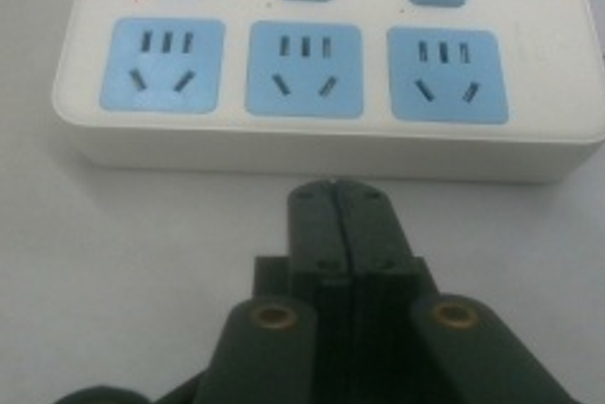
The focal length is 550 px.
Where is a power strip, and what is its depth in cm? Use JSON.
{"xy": [313, 64], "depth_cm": 16.5}
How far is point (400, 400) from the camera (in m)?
0.08
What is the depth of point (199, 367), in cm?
15.8
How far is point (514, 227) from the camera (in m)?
0.18
